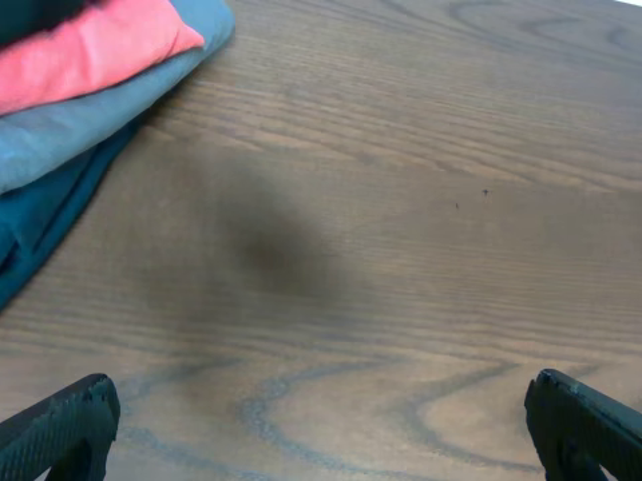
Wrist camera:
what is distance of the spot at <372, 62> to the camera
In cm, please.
46.2cm.

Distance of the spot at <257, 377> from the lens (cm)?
30.2cm.

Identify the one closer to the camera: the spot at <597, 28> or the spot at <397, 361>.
The spot at <397, 361>.

